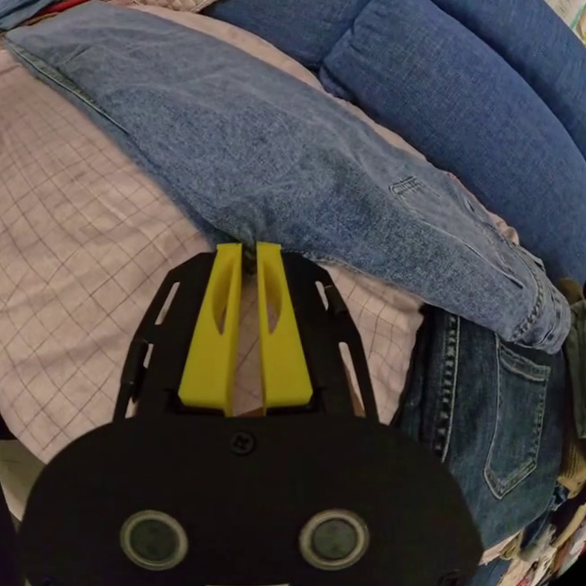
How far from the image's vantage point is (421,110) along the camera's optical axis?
51.1 cm

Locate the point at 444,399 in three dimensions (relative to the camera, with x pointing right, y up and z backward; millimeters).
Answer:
(190, -139, -279)

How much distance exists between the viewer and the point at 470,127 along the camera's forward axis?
19.24 inches

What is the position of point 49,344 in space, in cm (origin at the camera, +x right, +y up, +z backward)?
(-21.5, -5.8, -15.9)

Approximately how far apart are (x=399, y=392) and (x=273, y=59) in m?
0.84

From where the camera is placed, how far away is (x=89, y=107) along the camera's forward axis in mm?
239

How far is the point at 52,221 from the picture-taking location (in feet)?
0.62

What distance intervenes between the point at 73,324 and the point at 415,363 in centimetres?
40.8

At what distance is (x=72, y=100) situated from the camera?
0.23 metres

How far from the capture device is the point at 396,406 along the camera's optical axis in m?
0.30

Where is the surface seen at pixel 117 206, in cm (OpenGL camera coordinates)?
(-20.2, 9.5, -23.3)

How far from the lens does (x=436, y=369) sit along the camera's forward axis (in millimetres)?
307

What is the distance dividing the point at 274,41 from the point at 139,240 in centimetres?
77.9

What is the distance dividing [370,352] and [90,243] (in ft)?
1.14

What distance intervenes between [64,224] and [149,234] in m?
0.10

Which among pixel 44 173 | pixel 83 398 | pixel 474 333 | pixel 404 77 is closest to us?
pixel 83 398

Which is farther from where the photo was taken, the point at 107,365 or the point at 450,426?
the point at 450,426

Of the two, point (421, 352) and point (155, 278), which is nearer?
point (155, 278)

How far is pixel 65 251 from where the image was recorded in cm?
19.0

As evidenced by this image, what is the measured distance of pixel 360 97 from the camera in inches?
22.33

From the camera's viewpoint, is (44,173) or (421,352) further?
(421,352)

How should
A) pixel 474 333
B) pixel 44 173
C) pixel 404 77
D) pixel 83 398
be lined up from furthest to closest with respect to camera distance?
1. pixel 404 77
2. pixel 474 333
3. pixel 44 173
4. pixel 83 398

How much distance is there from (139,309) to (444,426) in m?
0.36
